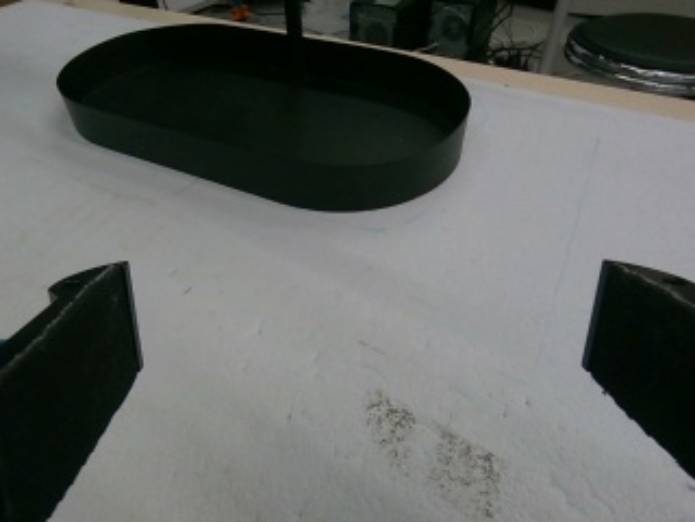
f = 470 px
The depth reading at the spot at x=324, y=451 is 16 centimetres.
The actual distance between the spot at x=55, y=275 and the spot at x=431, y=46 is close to 160 centimetres.
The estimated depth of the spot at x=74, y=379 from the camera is 7 centimetres.
